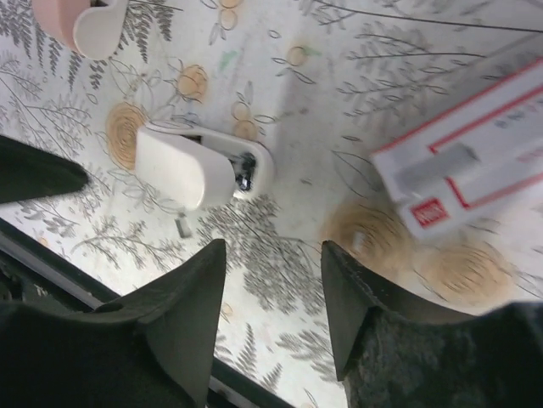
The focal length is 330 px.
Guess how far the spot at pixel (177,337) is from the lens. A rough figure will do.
8 cm.

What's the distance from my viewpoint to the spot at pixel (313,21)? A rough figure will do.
14 cm.

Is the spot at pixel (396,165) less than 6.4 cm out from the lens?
No.

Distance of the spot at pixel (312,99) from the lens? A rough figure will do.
14 cm.

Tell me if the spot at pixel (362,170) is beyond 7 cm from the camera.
Yes.

